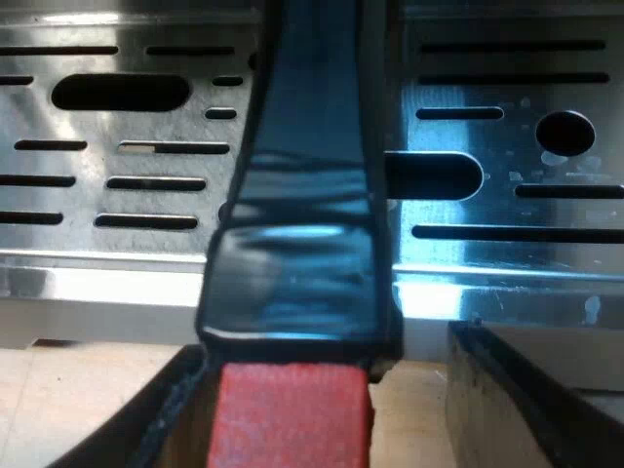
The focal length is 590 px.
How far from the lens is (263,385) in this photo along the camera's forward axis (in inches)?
3.31

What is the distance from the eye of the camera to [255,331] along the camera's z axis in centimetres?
7.8

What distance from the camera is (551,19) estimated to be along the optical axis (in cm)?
22.8

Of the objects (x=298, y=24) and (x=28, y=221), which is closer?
(x=298, y=24)

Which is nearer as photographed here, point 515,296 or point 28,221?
point 515,296

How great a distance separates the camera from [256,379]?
3.33 inches

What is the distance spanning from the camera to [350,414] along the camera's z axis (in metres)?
0.08

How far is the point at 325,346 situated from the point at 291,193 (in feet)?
0.07

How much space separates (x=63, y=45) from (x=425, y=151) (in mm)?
157

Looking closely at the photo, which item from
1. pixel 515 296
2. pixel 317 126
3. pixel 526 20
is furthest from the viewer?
pixel 526 20

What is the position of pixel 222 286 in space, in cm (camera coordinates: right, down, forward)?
(-1.3, 0.6, 7.9)

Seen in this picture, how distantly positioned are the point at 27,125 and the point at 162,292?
9.3 cm

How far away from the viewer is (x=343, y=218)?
82 mm

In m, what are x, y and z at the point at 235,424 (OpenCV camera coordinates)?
(-0.011, 0.024, 0.079)

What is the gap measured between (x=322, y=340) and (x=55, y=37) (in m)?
0.23

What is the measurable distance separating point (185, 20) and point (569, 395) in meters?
0.22

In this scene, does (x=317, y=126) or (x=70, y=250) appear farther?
(x=70, y=250)

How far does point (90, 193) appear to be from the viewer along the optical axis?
0.704 ft

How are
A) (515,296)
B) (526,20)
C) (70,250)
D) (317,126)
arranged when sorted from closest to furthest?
(317,126), (515,296), (70,250), (526,20)

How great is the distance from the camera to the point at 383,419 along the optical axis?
0.22m

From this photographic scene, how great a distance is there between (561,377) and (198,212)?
137 mm

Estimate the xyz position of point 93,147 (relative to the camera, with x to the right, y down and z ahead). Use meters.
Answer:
(-0.085, -0.036, 0.224)

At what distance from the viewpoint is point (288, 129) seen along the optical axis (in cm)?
8.8
